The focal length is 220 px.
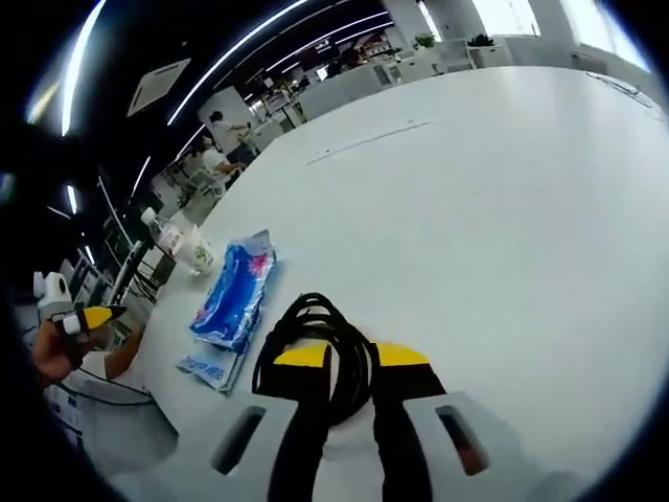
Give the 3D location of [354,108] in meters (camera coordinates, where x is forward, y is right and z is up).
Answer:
(0.719, 0.042, 0.515)

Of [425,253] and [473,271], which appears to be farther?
[425,253]

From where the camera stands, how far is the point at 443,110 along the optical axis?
37.2 centimetres

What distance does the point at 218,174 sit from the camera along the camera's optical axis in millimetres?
2272

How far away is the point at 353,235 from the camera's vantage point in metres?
0.241

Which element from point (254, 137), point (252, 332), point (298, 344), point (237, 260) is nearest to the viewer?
point (298, 344)

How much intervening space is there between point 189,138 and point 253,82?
247.7 cm

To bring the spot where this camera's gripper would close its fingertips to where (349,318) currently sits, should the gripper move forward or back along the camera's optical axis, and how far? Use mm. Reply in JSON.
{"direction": "forward", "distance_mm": 48}

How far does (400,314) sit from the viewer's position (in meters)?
0.157

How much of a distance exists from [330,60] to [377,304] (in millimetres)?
3528

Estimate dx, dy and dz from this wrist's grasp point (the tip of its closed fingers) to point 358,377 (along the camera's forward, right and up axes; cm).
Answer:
(0.2, -0.2, -3.3)

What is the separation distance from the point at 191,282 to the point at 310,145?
1.563 feet

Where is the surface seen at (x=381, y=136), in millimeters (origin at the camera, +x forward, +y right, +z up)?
(402, 75, 218)

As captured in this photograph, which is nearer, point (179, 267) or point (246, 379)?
point (246, 379)

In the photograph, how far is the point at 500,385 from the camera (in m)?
0.088

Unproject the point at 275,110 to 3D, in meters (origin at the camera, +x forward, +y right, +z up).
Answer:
(3.014, -1.116, 2.207)

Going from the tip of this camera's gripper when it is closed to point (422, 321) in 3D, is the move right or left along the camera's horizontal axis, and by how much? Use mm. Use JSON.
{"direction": "right", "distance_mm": 45}

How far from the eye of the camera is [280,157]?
2.205 feet

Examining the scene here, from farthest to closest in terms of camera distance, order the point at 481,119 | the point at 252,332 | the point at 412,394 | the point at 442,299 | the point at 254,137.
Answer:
1. the point at 254,137
2. the point at 481,119
3. the point at 252,332
4. the point at 442,299
5. the point at 412,394

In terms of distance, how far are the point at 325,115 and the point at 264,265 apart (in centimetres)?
87.2

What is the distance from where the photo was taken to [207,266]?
0.347 m

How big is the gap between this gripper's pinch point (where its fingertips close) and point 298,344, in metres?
0.073

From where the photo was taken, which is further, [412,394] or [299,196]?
[299,196]

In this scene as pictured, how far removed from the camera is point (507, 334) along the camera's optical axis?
106 millimetres

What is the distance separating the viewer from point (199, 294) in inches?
13.18

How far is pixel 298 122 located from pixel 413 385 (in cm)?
441.8

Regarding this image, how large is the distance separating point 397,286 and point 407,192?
0.123 m
